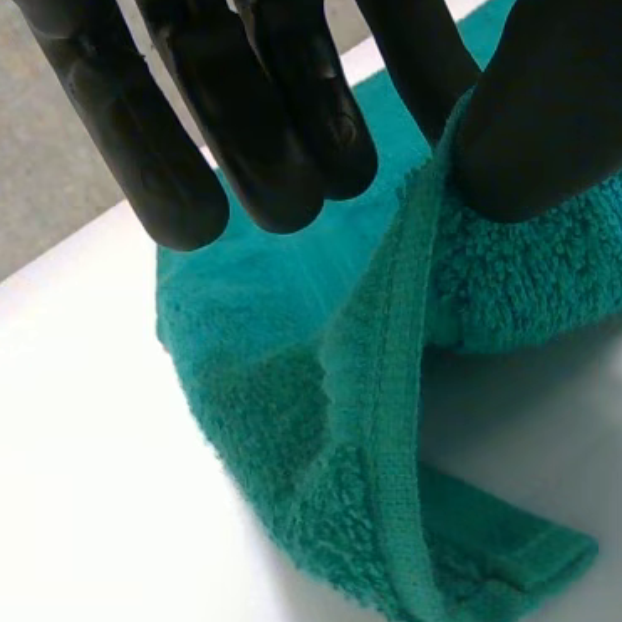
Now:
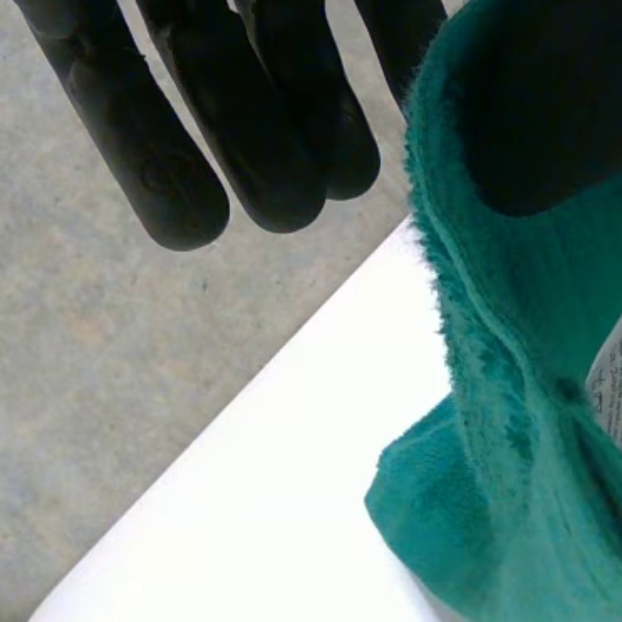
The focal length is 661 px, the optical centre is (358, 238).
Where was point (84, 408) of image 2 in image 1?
[0, 144]
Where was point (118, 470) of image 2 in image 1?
[27, 218]
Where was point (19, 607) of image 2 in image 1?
out of view
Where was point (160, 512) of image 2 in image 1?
[62, 262]
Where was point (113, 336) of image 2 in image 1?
[42, 73]
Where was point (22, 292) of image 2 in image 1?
out of view
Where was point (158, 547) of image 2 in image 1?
[52, 289]
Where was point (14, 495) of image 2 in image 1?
out of view
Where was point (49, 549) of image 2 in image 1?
out of view
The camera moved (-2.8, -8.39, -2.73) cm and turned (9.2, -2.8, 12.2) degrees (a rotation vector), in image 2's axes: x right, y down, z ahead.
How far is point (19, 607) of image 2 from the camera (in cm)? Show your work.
Same point in image 1: out of view, so can't triangulate
Estimated depth: about 60.2 cm
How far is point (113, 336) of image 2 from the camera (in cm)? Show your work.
Same point in image 1: (42, 73)
Lens distortion: small
Corrected for the turn = (42, 73) rotated by (-9.2, 2.8, -12.2) degrees = (71, 248)
Parallax in y = 248 - 336 = -88 px
Pixels from centre = 248 - 238 = 10 px
Depth = (focal length * move down - pixels from centre * move ahead) / parallax = (661 * (-8.39) - 10 * (-2.73)) / (-88) = (-5545.79 - (-27.3)) / (-88) = -5518.49 / (-88) = 62.7 cm
